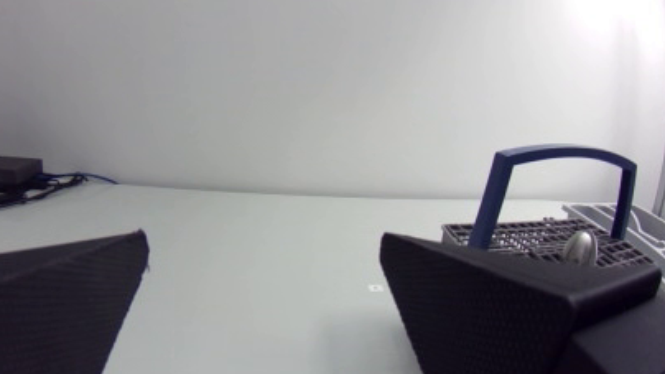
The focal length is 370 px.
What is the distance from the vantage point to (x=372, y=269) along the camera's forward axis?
51.6cm

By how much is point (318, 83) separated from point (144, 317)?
1.878ft

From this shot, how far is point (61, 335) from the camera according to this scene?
5.9 cm

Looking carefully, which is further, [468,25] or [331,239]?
[468,25]

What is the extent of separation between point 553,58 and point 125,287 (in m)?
1.054

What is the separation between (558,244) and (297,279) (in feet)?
1.040

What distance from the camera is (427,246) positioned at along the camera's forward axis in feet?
0.321

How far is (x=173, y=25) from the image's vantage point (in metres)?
0.667

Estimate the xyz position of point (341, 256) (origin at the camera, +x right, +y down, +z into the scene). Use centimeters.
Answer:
(1.5, 10.3, 55.0)

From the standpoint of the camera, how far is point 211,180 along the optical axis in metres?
0.786

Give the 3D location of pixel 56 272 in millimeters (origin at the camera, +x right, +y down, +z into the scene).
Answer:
(-54, 19, 59)

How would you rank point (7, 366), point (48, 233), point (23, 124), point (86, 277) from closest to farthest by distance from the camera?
point (7, 366), point (86, 277), point (48, 233), point (23, 124)

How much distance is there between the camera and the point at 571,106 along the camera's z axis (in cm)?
88.4

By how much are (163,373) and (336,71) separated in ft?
2.125

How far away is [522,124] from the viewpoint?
869mm

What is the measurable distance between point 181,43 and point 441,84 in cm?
57.6

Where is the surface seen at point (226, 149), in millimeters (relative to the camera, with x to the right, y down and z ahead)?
(-226, -80, 769)

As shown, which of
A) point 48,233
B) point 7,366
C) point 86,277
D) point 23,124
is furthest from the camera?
point 23,124

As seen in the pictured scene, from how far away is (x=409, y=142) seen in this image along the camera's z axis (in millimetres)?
829

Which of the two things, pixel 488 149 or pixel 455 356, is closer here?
pixel 455 356

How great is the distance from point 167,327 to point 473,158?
0.768 meters

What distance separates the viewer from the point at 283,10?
2.284 feet
